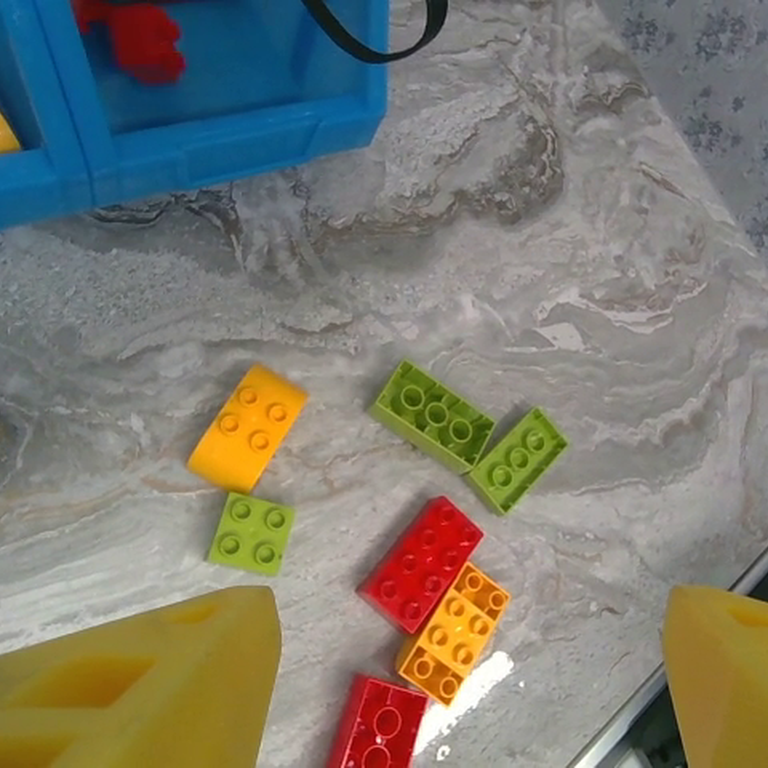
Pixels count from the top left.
<question>How much space is there between your fingertips and the small green lego seen at [253, 532], in centimeters? Reply in plain English.</question>
<answer>Close to 21.7 centimeters.</answer>
<question>In this wrist-cam shot, is the green brick seen at [413, 407] on the left or the right side of the fingers? Reply in plain English.</question>
<answer>Left, I think.</answer>
<question>Based on the hand-eye camera, up or down to aim at the blue tray seen at [143, 148]? Reply in plain English.</question>
<answer>Up, toward the blue tray seen at [143, 148].</answer>
<question>The orange-yellow brick seen at [236, 448] within 43 centimeters of the fingers' ends? Reply YES or NO.</question>
<answer>YES.</answer>
<question>What lateral correction lines the TCP up with the blue tray seen at [143, 148], in centimeters? Reply in plain English.</question>
<answer>14.6 centimeters left to line up with the blue tray seen at [143, 148].</answer>
